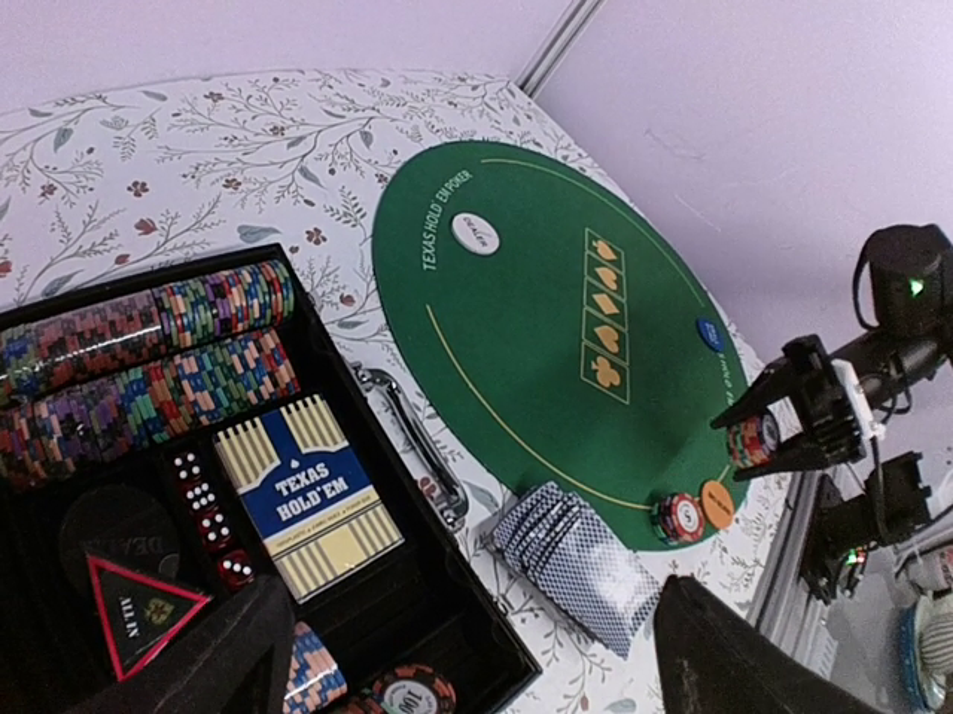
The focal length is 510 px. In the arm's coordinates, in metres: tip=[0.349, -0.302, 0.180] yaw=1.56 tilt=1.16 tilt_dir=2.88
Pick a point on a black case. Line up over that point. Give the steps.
Black case: at (414, 606)
Where the gripper would land: (324, 637)
Offset right in the image ≈ 0.055 m
Offset up in the image ≈ 0.026 m
Image right, in the arm's axes = (cos(yaw), sin(yaw)) = (cos(1.56), sin(1.56)) = (0.011, 1.000)
Image up, in the arm's axes = (-sin(yaw), cos(yaw)) = (-1.000, 0.011)
Move = offset right * image right + offset up * image up = 0.055 * (0.011, 1.000) + 0.026 * (-1.000, 0.011) = (-0.025, 0.055) m
New position = tip + move = (0.349, -0.302) + (-0.025, 0.055) = (0.324, -0.247) m
Length of the move = sqrt((-0.025)^2 + 0.055^2) = 0.060 m
Lined up before moving (within 0.02 m)? 0.060 >= 0.02, so no
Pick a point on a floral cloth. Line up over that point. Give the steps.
Floral cloth: at (137, 179)
Where the gripper would land: (324, 637)
Offset right in the image ≈ -0.188 m
Offset up in the image ≈ 0.269 m
Image right, in the arm's axes = (cos(yaw), sin(yaw)) = (cos(1.56), sin(1.56)) = (0.011, 1.000)
Image up, in the arm's axes = (-sin(yaw), cos(yaw)) = (-1.000, 0.011)
Move = offset right * image right + offset up * image up = -0.188 * (0.011, 1.000) + 0.269 * (-1.000, 0.011) = (-0.271, -0.185) m
New position = tip + move = (0.349, -0.302) + (-0.271, -0.185) = (0.078, -0.487) m
Length of the move = sqrt((-0.271)^2 + (-0.185)^2) = 0.328 m
Lined up before moving (within 0.02 m)? 0.328 >= 0.02, so no
